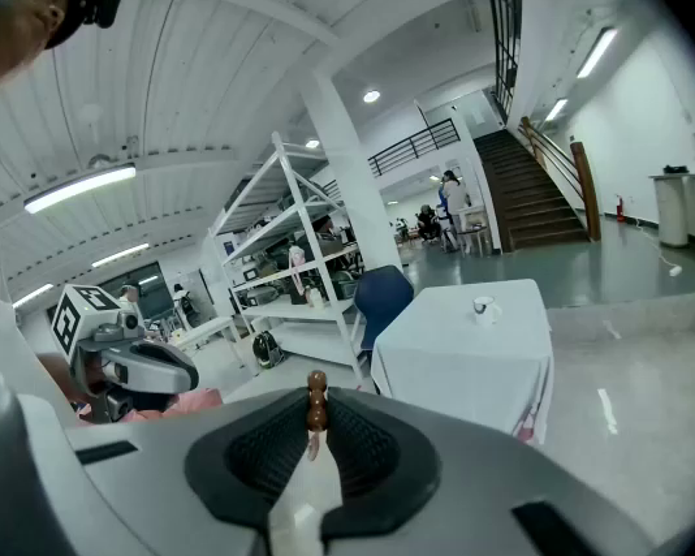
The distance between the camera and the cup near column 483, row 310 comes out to 0.66 m.
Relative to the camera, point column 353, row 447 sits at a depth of 0.07 m.
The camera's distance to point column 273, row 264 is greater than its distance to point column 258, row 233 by 0.27 m.
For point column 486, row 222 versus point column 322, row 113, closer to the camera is point column 322, row 113.
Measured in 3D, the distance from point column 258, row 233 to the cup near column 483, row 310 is 1.67 m.
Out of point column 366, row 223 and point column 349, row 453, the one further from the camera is point column 366, row 223.
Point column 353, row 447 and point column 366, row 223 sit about 1.69 m from each other.
